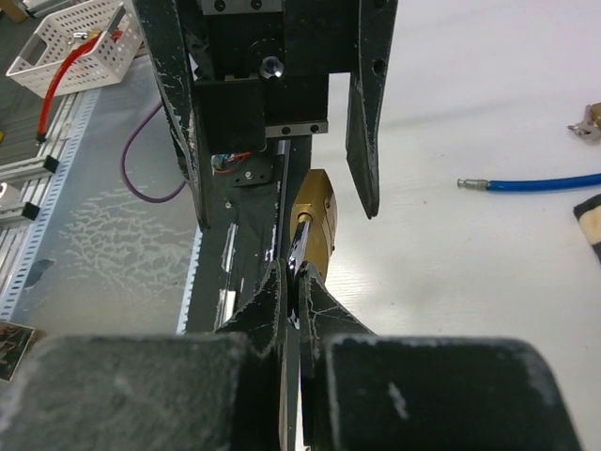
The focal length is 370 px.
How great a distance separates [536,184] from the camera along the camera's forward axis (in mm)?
395

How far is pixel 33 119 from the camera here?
0.87m

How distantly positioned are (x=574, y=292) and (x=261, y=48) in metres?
0.36

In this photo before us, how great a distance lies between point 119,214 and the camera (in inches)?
24.09

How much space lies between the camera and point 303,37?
0.21m

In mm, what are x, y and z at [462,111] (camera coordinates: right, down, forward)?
(211, -150, 474)

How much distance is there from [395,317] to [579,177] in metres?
0.24

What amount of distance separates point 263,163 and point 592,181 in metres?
0.40

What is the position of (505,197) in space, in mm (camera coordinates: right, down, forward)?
(230, -32, 407)

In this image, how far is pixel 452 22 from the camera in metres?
0.55

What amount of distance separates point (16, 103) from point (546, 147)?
3.831ft

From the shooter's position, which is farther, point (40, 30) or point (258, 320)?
point (40, 30)

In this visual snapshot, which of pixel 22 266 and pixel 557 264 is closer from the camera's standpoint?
pixel 557 264

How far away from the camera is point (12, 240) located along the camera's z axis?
0.69m

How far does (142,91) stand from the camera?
75.1 centimetres

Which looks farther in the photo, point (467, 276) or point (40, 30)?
point (40, 30)

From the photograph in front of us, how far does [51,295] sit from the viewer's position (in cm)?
58.5

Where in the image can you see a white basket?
(80,42)
